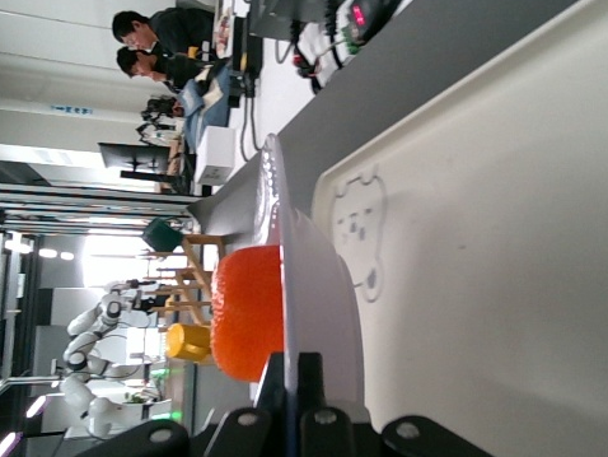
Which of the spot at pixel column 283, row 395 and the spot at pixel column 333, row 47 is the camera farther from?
The spot at pixel column 333, row 47.
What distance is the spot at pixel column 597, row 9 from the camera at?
Around 17.4 cm.
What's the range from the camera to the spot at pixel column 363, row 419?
Around 13.6 cm.
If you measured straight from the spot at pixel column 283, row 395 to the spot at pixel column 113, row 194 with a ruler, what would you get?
Around 135.8 cm.
